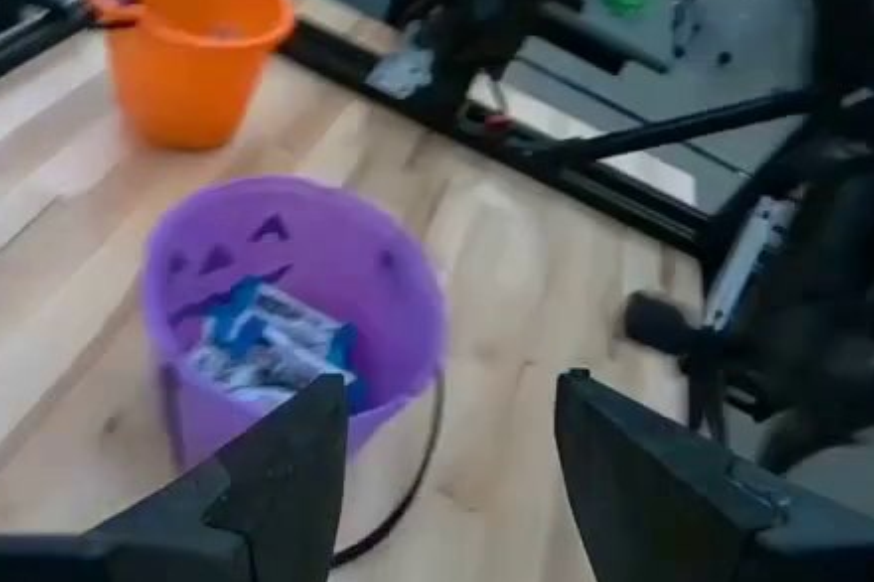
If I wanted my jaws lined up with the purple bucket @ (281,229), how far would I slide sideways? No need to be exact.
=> left 89 mm
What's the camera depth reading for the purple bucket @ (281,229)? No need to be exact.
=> ~442 mm
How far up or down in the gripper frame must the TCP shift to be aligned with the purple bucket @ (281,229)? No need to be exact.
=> down 57 mm
